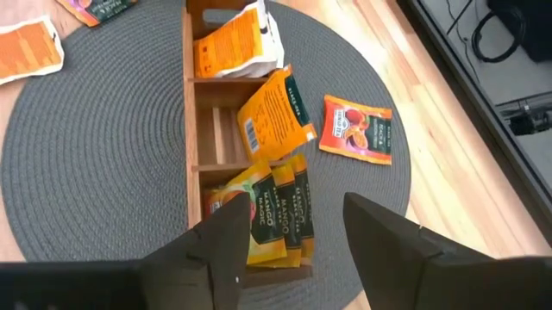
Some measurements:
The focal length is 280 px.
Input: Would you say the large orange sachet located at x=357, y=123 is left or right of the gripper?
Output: Right.
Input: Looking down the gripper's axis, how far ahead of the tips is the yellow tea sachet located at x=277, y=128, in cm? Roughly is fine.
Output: Something like 12 centimeters.
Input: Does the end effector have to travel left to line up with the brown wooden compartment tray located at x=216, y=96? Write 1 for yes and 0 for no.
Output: 1
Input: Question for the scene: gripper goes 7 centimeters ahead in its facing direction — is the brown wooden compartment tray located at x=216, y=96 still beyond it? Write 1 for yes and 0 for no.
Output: 1
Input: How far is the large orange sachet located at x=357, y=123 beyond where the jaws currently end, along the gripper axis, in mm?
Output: Approximately 190 millimeters.
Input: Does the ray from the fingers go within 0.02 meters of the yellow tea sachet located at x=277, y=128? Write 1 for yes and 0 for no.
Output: 1
